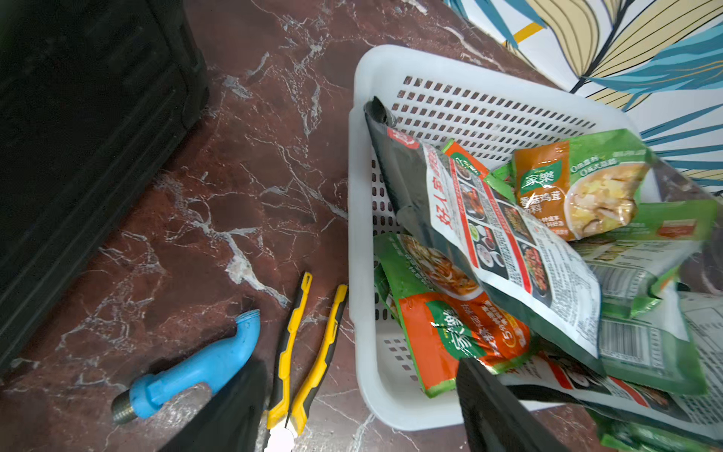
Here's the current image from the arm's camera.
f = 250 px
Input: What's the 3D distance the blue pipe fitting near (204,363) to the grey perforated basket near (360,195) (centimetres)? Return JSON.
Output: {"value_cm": 17.4}
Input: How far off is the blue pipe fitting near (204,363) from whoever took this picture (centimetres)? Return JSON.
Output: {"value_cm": 19.9}
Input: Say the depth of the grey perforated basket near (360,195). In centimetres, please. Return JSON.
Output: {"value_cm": 17.7}
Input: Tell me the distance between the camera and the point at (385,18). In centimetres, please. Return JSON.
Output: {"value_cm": 35.3}
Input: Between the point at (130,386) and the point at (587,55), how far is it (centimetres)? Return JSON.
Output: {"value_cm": 71.4}
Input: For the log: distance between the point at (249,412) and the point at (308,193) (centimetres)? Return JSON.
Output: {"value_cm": 21.2}
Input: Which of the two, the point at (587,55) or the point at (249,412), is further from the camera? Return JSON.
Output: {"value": "point at (587,55)"}
